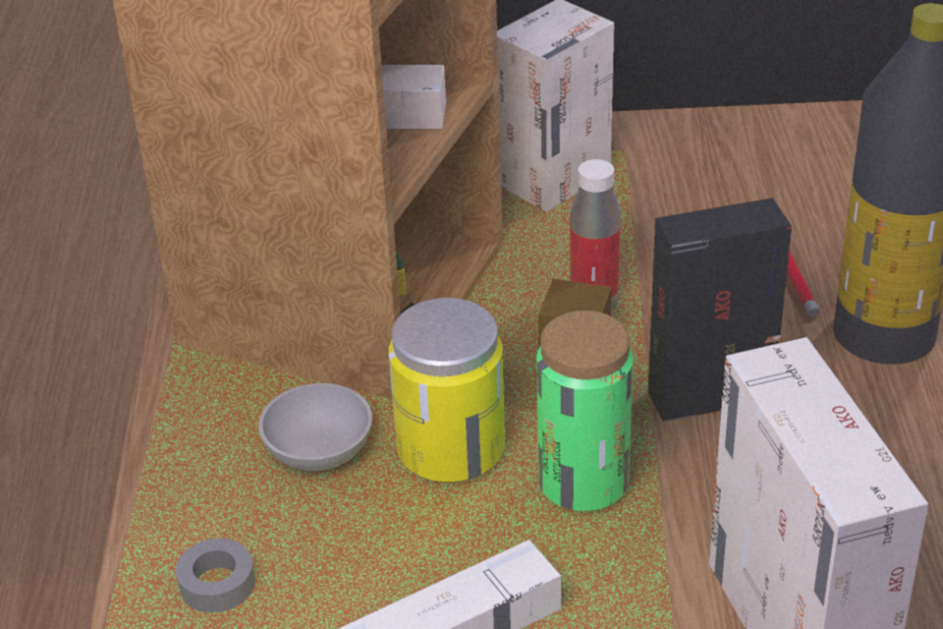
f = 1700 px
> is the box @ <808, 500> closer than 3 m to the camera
Yes
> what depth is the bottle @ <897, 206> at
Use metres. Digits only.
1.35
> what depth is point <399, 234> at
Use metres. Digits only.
1.59
